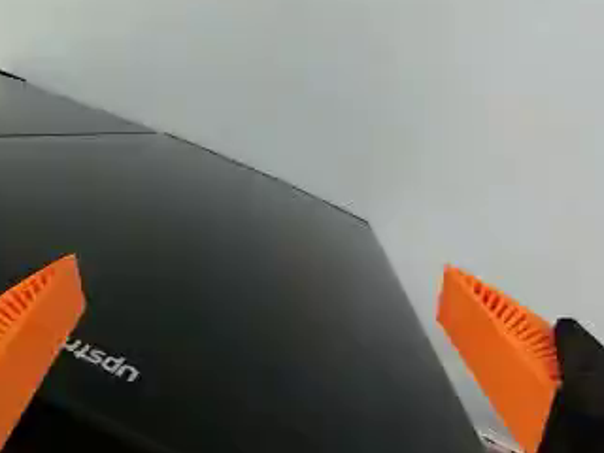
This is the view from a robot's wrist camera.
The estimated depth of the spot at (489, 83) from the camera is 879 millimetres.
The camera sees the spot at (520, 40) at a depth of 860 millimetres.
The estimated depth of the spot at (538, 16) from the camera is 849 millimetres.
For the spot at (591, 435) versus the spot at (138, 87), the deeper object is the spot at (138, 87).
In this photo, of the spot at (540, 157) and the spot at (16, 365), the more distant one is the spot at (540, 157).
The vector from the spot at (591, 435) to the spot at (489, 83) has a length of 876 millimetres.
